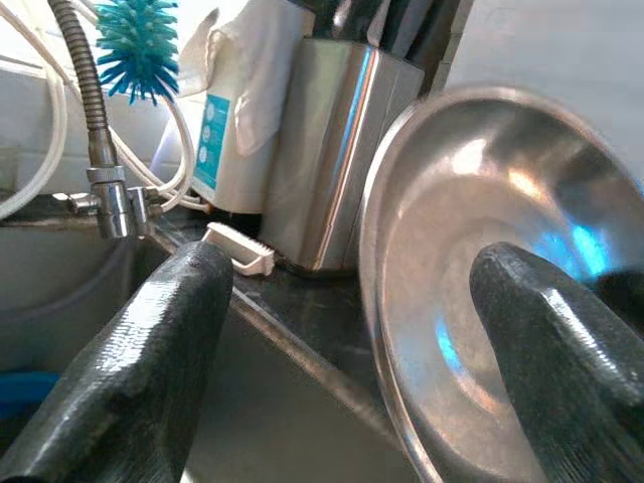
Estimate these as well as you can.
Prompt: Out of point <168, 386> and the plate located at <444, 283>, which one is the farther away?
Response: the plate located at <444, 283>

Prompt: Which of the two, point <137, 42> or point <454, 280>, is further from the camera?
Response: point <137, 42>

Prompt: Point <155, 401> further away than point <481, 211>?
Response: no

Prompt: distance camera point <65, 320>
I need it in cm.
Response: approximately 44.4 centimeters

Prompt: what's the real distance the plate located at <444, 283> to point <168, 386>
I need it in cm.
Response: approximately 12.2 centimeters

Prompt: is the camera less than 36 centimeters away from point <477, 38>
Response: no

Prompt: How far is point <481, 211> located from point <65, 320>? I need it in cm.
Response: approximately 45.9 centimeters

